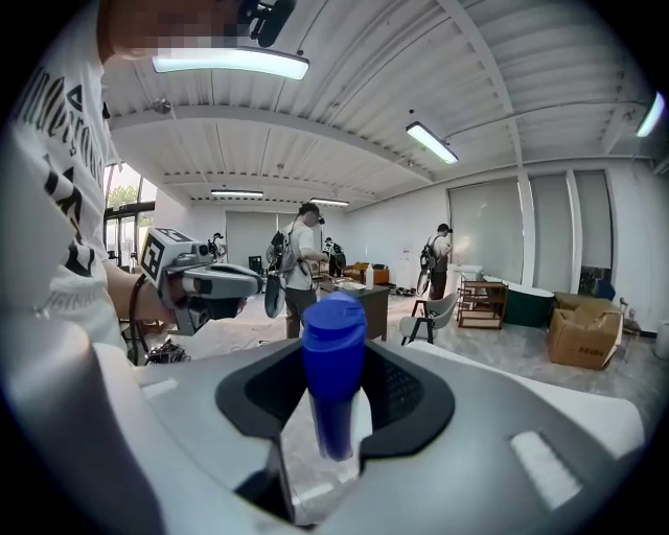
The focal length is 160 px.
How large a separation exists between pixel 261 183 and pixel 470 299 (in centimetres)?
470.7

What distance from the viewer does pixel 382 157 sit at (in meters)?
2.278

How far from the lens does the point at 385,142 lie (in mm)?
2153

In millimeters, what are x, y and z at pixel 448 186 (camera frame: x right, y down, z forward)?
(2650, -1817, 3062)

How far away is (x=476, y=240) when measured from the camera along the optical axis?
9.014 feet

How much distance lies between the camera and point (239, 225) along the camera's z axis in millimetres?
4272

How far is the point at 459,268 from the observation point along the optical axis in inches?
109.76

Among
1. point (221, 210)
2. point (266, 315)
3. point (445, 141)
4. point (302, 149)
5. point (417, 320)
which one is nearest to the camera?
point (417, 320)

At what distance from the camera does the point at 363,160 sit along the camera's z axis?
2.791 m

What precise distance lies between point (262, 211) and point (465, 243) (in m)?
5.454

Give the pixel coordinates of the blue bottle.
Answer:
(335,361)

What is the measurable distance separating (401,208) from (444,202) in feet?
4.202

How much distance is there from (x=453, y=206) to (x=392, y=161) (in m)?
1.979

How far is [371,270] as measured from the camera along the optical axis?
5.522ft

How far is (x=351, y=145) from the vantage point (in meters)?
1.985

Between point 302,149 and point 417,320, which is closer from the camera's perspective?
point 417,320

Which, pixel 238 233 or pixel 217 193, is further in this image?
pixel 238 233

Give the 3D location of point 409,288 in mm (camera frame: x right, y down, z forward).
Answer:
(1961, 704, 4038)
